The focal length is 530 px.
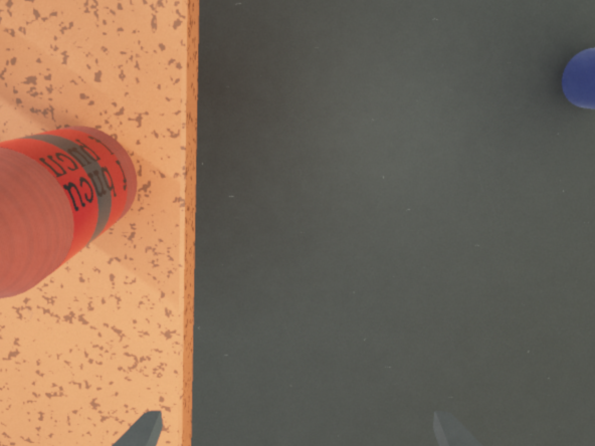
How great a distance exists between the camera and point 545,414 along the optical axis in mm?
988

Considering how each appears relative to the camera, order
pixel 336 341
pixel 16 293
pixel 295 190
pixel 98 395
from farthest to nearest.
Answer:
pixel 336 341, pixel 295 190, pixel 98 395, pixel 16 293

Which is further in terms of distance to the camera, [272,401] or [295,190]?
[272,401]

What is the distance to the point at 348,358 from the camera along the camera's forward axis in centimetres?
96.3

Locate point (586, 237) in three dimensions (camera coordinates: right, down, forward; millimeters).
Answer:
(489, 25, 893)

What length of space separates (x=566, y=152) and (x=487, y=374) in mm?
416

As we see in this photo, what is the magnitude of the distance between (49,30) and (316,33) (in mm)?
622

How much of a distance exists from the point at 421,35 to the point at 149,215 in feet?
2.195

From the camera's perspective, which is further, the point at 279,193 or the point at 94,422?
the point at 279,193

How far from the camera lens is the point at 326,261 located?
913 mm

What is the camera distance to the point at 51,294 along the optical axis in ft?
0.906

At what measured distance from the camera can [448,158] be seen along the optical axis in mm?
860

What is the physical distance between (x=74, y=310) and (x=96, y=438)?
79 millimetres

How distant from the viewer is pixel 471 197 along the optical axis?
0.877 metres

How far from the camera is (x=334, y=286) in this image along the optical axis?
0.925 metres

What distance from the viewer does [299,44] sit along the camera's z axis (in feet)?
2.681

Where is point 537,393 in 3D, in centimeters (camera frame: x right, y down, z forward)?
(44.4, 31.5, 97.6)

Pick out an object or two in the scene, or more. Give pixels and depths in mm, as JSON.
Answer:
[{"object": "bottle", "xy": [47, 203], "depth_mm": 174}]
